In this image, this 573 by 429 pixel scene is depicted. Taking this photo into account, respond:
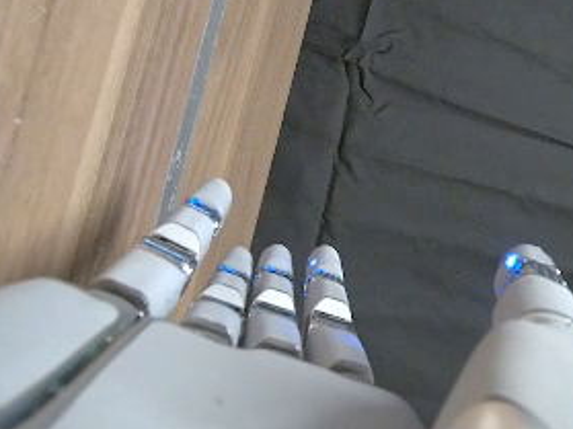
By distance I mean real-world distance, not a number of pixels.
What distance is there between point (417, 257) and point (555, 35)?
0.366 m

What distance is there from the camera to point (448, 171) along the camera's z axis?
0.614 meters

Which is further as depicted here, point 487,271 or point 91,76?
point 487,271

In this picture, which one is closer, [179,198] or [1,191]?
[1,191]

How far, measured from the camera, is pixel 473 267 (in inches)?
23.99

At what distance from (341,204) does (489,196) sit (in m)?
0.214

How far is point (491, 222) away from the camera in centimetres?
61.1

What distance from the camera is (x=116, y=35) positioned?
0.589 feet

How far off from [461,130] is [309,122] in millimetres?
215

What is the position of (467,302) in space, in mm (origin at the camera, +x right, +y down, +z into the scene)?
(258, 117, 608)

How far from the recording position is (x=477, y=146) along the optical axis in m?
0.616

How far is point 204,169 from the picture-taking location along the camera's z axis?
305mm

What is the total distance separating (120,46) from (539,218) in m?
0.606

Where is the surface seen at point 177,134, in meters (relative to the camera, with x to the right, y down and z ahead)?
(-0.054, -0.038, 0.252)

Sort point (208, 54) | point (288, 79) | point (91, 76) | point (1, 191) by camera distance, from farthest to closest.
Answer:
1. point (288, 79)
2. point (208, 54)
3. point (91, 76)
4. point (1, 191)

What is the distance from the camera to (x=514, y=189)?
612 mm

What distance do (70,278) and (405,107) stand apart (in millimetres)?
522

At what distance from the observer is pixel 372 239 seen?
61.0 centimetres

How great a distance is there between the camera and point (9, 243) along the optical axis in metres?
0.151

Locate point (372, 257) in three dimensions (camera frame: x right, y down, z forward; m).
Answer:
(0.120, 0.055, 0.609)

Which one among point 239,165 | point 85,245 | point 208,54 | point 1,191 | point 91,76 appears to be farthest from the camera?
point 239,165

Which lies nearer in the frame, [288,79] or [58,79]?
[58,79]

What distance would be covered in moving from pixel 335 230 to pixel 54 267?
0.458 m
